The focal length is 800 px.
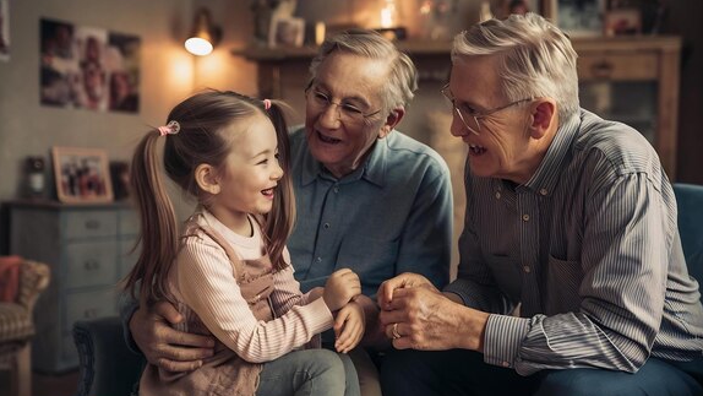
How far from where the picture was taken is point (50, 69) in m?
4.55

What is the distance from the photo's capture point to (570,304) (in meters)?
1.61

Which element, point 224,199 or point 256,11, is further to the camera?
point 256,11

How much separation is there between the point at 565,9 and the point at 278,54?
181 cm

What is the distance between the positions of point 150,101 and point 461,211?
2173 millimetres

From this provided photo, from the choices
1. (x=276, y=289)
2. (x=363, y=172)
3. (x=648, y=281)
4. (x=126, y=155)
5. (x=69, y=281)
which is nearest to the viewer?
(x=648, y=281)

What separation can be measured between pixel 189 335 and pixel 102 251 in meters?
2.96

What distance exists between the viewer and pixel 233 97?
1.62m

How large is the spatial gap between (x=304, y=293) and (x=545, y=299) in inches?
22.5

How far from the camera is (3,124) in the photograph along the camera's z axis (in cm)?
429

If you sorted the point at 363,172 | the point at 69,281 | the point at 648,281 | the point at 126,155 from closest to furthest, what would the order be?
the point at 648,281 → the point at 363,172 → the point at 69,281 → the point at 126,155

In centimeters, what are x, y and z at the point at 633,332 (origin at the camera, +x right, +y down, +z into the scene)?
(49, 24, 140)

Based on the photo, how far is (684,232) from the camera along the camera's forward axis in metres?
1.96

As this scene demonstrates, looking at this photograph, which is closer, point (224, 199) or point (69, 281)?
point (224, 199)

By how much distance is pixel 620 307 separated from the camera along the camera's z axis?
4.60 feet

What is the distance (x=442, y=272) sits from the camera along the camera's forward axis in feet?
6.59

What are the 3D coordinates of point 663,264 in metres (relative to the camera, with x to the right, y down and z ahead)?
(0.56, 0.12, 1.43)

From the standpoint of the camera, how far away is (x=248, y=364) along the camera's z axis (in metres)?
1.53

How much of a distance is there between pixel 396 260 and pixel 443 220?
16 centimetres

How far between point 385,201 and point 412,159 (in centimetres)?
13

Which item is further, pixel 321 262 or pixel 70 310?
pixel 70 310

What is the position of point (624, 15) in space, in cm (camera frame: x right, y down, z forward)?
(159, -106, 466)

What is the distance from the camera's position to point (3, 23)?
4241 millimetres
